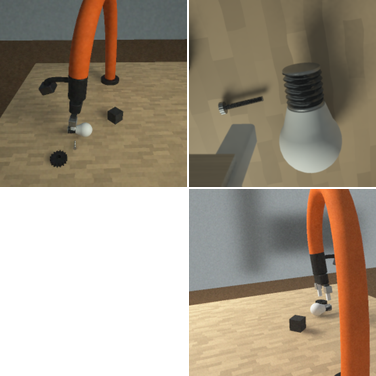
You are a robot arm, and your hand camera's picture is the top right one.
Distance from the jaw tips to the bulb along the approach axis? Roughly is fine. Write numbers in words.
twenty-four millimetres

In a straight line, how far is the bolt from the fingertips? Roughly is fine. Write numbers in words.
eighty-four millimetres

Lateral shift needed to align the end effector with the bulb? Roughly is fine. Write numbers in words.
left: seven millimetres

